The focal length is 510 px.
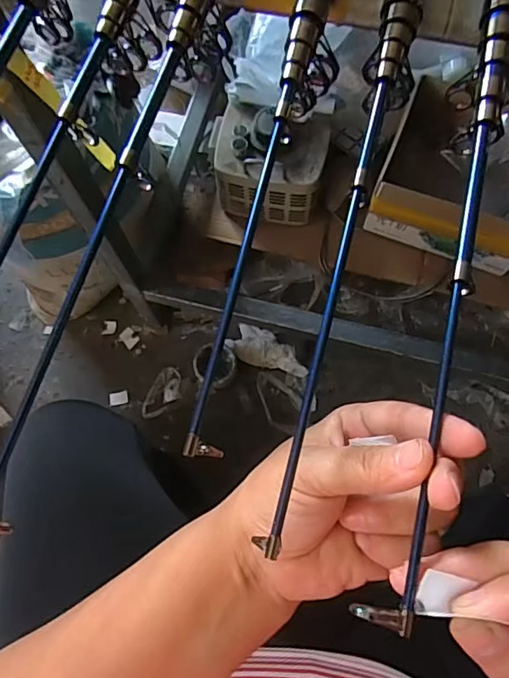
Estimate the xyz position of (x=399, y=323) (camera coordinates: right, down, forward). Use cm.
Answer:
(29.7, -3.2, 104.8)

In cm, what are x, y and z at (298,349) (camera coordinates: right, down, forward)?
(8.9, 2.1, 103.9)

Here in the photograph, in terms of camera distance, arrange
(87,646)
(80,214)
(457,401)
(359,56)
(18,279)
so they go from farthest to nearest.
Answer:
(18,279) > (457,401) > (359,56) > (80,214) > (87,646)

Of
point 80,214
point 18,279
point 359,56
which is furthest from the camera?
point 18,279

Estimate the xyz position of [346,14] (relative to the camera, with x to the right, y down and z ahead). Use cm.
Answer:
(4.8, -17.0, 26.9)

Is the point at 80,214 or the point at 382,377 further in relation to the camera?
the point at 382,377

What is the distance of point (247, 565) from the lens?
9.14 inches

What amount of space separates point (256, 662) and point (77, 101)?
33.4cm

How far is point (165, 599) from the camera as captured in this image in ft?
0.753

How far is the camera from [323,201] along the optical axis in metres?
0.977

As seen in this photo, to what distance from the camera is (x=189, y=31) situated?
0.248 metres

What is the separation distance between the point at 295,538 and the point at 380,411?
0.215 ft

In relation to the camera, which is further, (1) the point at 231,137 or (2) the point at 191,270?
(2) the point at 191,270

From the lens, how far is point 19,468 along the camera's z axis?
0.496 m

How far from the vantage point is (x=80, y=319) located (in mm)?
1064

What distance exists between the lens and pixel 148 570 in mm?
240

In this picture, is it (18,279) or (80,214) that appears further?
(18,279)

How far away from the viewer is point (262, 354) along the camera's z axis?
102.7 cm

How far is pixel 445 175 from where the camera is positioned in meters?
0.879

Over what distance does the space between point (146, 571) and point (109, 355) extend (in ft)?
2.787

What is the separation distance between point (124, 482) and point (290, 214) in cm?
59.5

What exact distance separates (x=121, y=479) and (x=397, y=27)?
46.2 cm

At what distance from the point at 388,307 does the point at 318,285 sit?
15.1 cm
